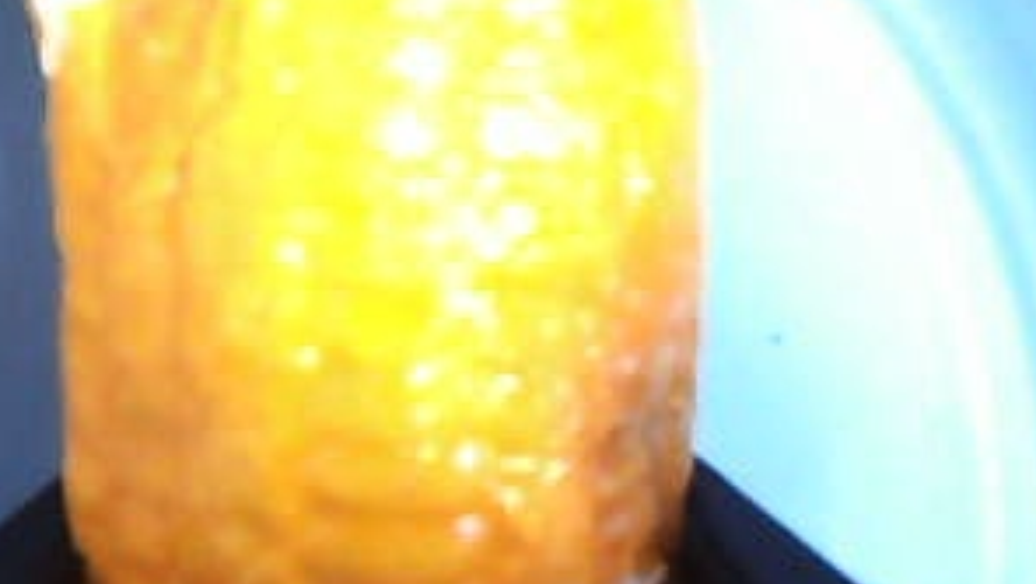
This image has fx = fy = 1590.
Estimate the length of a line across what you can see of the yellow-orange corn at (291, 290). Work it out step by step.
Real span ≈ 4.1 cm
Endpoints: (64, 290), (701, 290)
Span in pixels = 701 - 64 = 637 px
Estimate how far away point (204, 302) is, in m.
0.093
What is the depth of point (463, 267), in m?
0.092
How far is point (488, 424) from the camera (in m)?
0.092
